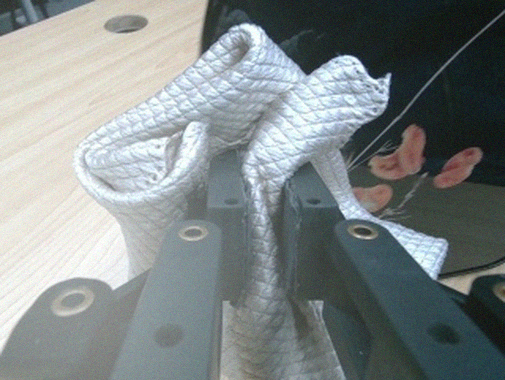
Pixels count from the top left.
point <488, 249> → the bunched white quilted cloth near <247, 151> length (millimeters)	149
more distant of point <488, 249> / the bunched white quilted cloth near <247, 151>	point <488, 249>
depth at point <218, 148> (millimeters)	104
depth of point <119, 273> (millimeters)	182
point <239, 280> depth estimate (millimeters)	83
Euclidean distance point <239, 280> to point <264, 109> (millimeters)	49
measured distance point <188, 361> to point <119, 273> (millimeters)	152
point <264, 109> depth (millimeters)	101
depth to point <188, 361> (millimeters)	46
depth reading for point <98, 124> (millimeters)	262
